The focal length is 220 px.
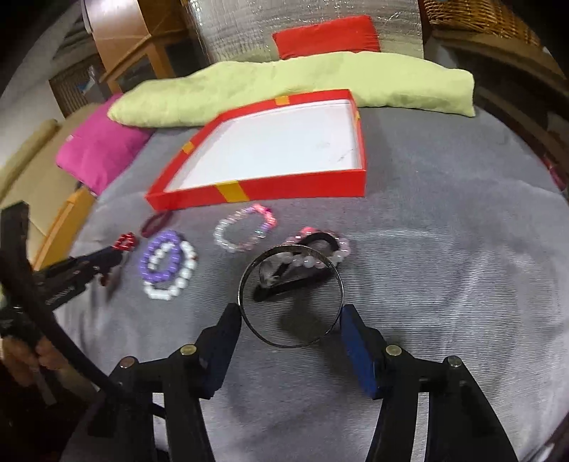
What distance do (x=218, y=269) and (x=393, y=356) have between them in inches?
5.70

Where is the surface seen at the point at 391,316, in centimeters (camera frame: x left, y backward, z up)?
(-6.4, -12.1, -4.1)

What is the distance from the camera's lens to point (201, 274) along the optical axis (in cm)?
17.4

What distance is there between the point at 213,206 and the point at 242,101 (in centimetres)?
28.1

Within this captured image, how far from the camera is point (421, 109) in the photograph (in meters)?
0.296

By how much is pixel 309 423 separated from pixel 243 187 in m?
0.195

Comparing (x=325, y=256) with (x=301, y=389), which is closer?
(x=301, y=389)

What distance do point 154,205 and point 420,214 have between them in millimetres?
302

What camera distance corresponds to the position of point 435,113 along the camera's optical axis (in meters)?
0.283

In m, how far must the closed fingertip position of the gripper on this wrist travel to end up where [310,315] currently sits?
0.015

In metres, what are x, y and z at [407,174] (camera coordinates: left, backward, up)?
(-0.123, -0.192, 0.079)

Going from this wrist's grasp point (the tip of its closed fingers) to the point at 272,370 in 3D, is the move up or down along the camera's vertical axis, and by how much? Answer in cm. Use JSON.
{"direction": "down", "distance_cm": 3.8}

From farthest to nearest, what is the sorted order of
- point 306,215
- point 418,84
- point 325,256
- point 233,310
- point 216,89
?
point 216,89, point 418,84, point 306,215, point 325,256, point 233,310

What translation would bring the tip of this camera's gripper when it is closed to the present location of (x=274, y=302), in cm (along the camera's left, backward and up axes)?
(1.0, -1.7, 0.1)

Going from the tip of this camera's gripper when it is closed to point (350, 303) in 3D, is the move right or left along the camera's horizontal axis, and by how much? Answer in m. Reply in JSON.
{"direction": "right", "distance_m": 0.039}

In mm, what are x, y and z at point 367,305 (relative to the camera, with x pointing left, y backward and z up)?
(-50, -129, -35)

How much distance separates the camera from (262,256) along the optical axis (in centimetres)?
15.1

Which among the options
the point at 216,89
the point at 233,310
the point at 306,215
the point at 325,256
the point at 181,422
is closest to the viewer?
the point at 181,422

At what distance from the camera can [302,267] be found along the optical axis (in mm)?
152

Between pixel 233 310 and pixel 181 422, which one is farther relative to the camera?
pixel 233 310

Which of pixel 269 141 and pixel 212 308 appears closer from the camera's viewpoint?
pixel 212 308

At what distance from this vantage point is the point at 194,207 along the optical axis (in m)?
0.234

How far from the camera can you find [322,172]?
0.557 ft

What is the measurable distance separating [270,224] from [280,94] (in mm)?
317

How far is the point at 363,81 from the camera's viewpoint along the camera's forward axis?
29.5 centimetres

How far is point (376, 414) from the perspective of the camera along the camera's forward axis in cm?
9.0

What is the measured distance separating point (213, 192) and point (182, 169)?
5.62 inches
